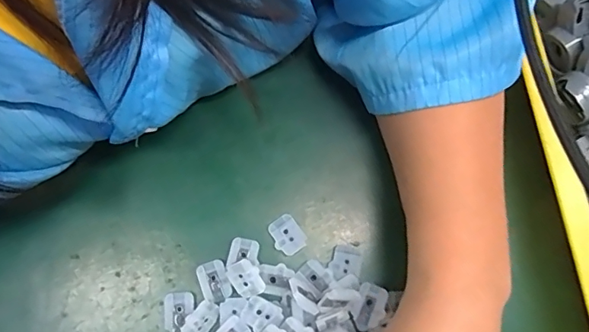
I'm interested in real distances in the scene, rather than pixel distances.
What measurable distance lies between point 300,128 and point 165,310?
12.8 centimetres

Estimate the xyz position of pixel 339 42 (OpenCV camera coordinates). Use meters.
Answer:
(0.026, -0.071, 0.266)

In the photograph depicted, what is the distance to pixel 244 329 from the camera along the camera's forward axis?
9.56 inches

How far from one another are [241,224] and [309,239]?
0.040 m

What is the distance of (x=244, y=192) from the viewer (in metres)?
0.272

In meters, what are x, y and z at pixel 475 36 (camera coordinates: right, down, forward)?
(0.085, -0.061, 0.218)

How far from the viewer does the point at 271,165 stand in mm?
273

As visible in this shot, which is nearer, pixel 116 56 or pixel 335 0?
pixel 116 56

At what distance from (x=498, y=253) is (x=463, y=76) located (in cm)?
8.4

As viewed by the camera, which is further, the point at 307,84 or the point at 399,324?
the point at 307,84

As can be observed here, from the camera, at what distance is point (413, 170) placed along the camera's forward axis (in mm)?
226

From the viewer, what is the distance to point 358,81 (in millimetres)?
250

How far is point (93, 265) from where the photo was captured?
0.843ft

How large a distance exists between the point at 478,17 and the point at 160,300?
220 mm

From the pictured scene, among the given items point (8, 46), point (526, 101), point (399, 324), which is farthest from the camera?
point (526, 101)

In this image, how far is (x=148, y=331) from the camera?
251 millimetres

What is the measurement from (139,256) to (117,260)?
1.2 centimetres

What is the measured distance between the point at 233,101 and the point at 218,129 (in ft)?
0.061

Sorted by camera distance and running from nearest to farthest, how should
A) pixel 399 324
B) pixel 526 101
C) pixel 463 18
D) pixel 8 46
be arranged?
pixel 8 46, pixel 399 324, pixel 463 18, pixel 526 101

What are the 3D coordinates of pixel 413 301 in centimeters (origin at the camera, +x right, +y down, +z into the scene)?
(5.2, 6.0, 20.4)

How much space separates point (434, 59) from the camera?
0.221 metres
